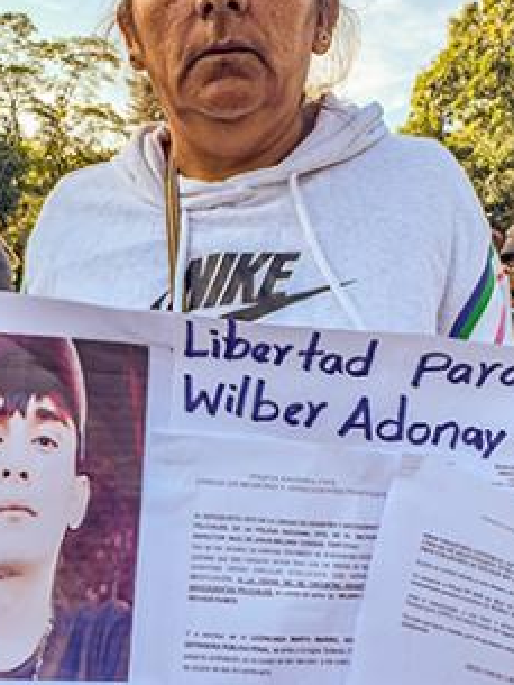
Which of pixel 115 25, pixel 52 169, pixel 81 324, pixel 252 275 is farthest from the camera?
pixel 52 169

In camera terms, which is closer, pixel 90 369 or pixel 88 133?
pixel 90 369

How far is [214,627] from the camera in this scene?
2.22 ft

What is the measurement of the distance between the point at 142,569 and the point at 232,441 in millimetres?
153

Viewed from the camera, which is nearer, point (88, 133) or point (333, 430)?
point (333, 430)

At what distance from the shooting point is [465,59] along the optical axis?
62.6ft

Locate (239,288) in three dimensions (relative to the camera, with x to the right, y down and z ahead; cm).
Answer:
(-3, -7, 90)

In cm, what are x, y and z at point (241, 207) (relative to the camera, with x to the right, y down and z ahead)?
(-2, -19, 95)

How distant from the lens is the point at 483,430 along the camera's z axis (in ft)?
2.30

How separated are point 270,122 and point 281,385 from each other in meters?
0.45

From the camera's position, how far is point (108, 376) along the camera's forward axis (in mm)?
671

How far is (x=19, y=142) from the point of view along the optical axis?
1619 centimetres

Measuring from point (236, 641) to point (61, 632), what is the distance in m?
0.17

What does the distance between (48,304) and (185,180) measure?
0.42m

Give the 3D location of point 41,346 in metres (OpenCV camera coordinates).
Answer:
(-0.21, 0.00, 0.66)

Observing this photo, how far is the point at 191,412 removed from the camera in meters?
0.68

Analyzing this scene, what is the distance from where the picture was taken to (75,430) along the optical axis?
0.67m

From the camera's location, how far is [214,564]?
2.21 feet

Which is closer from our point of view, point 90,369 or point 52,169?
point 90,369

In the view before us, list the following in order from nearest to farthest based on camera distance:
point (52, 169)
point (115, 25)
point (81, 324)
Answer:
1. point (81, 324)
2. point (115, 25)
3. point (52, 169)

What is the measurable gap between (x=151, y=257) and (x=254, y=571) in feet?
1.52

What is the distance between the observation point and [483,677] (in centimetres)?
68

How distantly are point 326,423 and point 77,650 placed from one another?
13.1 inches
